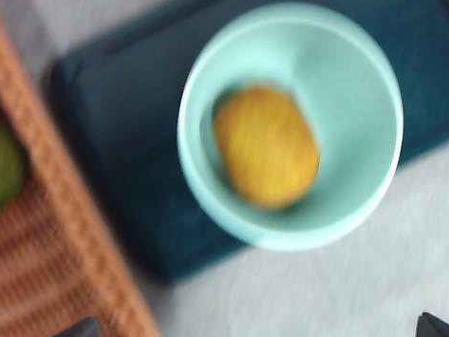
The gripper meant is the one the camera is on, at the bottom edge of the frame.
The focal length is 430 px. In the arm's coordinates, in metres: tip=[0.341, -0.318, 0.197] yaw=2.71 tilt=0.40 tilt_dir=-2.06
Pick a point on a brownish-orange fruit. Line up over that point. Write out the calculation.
Brownish-orange fruit: at (267, 146)
Spot straight below the gripper: (256, 276)
Error right in the picture ≈ 0.006 m
Error up in the picture ≈ 0.077 m
Picture right, in the arm's axes = (cos(yaw), sin(yaw)) = (cos(2.71), sin(2.71)) = (-0.908, 0.418)
Picture up, in the arm's axes = (-sin(yaw), cos(yaw)) = (-0.418, -0.908)
Move = error right * picture right + error up * picture up = 0.006 * (-0.908, 0.418) + 0.077 * (-0.418, -0.908) = (-0.038, -0.067) m
Target = tip + move = (0.341, -0.318) + (-0.038, -0.067) = (0.303, -0.385) m
Distance to move = sqrt((-0.038)^2 + (-0.067)^2) = 0.077 m
Lined up before the move (within 0.02 m)? 0.077 >= 0.02, so no
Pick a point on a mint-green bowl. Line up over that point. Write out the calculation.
Mint-green bowl: at (357, 90)
Spot straight below the gripper: (256, 276)
Error right in the picture ≈ 0.061 m
Error up in the picture ≈ 0.113 m
Picture right, in the arm's axes = (cos(yaw), sin(yaw)) = (cos(2.71), sin(2.71)) = (-0.908, 0.418)
Picture up, in the arm's axes = (-sin(yaw), cos(yaw)) = (-0.418, -0.908)
Move = error right * picture right + error up * picture up = 0.061 * (-0.908, 0.418) + 0.113 * (-0.418, -0.908) = (-0.103, -0.077) m
Target = tip + move = (0.341, -0.318) + (-0.103, -0.077) = (0.238, -0.395) m
Distance to move = sqrt((-0.103)^2 + (-0.077)^2) = 0.129 m
Lined up before the move (within 0.02 m)? 0.129 >= 0.02, so no
